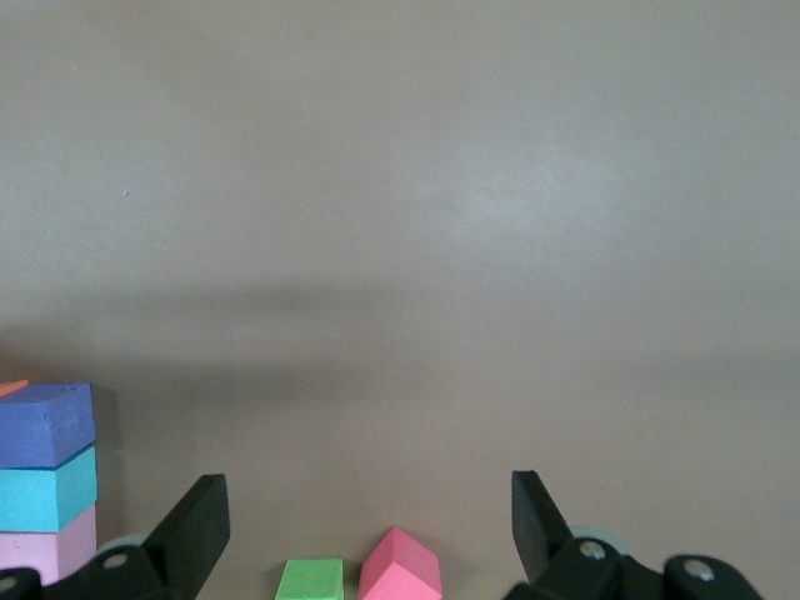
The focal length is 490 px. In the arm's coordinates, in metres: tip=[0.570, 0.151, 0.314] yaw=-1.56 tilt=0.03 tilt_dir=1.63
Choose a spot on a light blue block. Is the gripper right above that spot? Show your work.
Light blue block: at (40, 499)
Going straight down, the gripper lands at: (398, 324)
Offset right in the image ≈ -0.332 m
Offset up in the image ≈ -0.151 m
Image right, in the arm's axes = (cos(yaw), sin(yaw)) = (cos(-1.56), sin(-1.56)) = (0.011, -1.000)
Image up, in the arm's axes = (-sin(yaw), cos(yaw)) = (1.000, 0.011)
Move = offset right × image right + offset up × image up = -0.332 × (0.011, -1.000) + (-0.151) × (1.000, 0.011) = (-0.155, 0.330) m
New position = tip + move = (0.570, 0.151) + (-0.155, 0.330) = (0.415, 0.481) m
Distance to move = √((-0.155)² + 0.330²) = 0.365 m
Lined up (within 0.02 m)? 0.365 ≥ 0.02, so no
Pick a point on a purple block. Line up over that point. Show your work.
Purple block: at (45, 418)
Going straight down, the gripper lands at: (398, 324)
Offset right in the image ≈ -0.320 m
Offset up in the image ≈ -0.074 m
Image right, in the arm's axes = (cos(yaw), sin(yaw)) = (cos(-1.56), sin(-1.56)) = (0.011, -1.000)
Image up, in the arm's axes = (-sin(yaw), cos(yaw)) = (1.000, 0.011)
Move = offset right × image right + offset up × image up = -0.320 × (0.011, -1.000) + (-0.074) × (1.000, 0.011) = (-0.078, 0.319) m
New position = tip + move = (0.570, 0.151) + (-0.078, 0.319) = (0.492, 0.470) m
Distance to move = √((-0.078)² + 0.319²) = 0.328 m
Already lined up (within 0.02 m)? 0.328 ≥ 0.02, so no
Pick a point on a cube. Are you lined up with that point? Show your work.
Cube: at (401, 569)
Going straight down, the gripper lands at: (398, 324)
Offset right in the image ≈ 0.003 m
Offset up in the image ≈ -0.226 m
Image right, in the arm's axes = (cos(yaw), sin(yaw)) = (cos(-1.56), sin(-1.56)) = (0.011, -1.000)
Image up, in the arm's axes = (-sin(yaw), cos(yaw)) = (1.000, 0.011)
Move = offset right × image right + offset up × image up = 0.003 × (0.011, -1.000) + (-0.226) × (1.000, 0.011) = (-0.226, -0.005) m
New position = tip + move = (0.570, 0.151) + (-0.226, -0.005) = (0.344, 0.146) m
Distance to move = √((-0.226)² + (-0.005)²) = 0.226 m
Lined up (within 0.02 m)? 0.226 ≥ 0.02, so no
